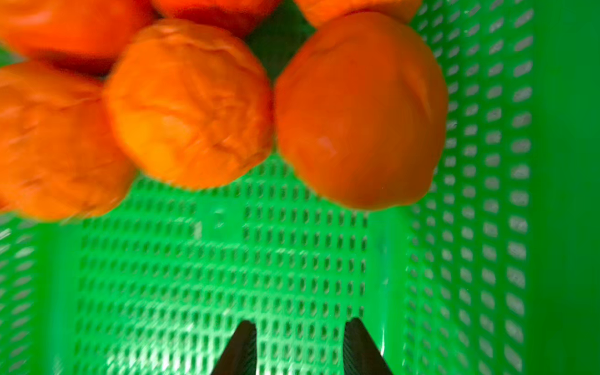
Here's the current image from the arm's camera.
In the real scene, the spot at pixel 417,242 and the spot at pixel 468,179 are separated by 0.045 meters, point to point.
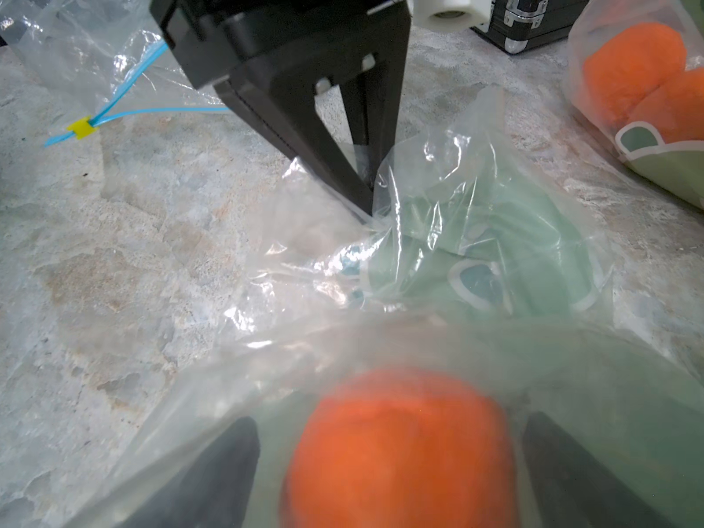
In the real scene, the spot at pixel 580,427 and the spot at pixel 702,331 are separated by 0.099 meters, point to point.
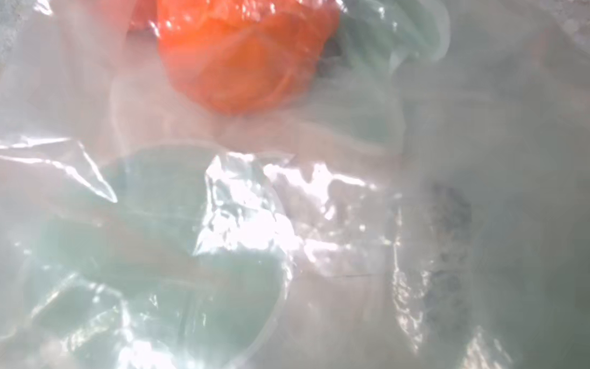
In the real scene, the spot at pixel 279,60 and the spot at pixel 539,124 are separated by 0.110 meters, point to point.
